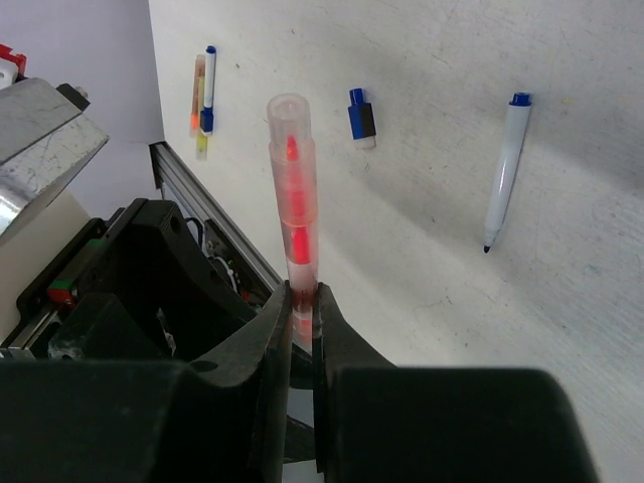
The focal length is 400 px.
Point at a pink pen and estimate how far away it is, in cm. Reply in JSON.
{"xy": [292, 148], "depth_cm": 9.8}
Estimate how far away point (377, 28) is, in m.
0.25
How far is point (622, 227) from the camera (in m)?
0.17
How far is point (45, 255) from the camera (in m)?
0.13
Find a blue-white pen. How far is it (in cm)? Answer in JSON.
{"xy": [517, 115], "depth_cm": 19.3}
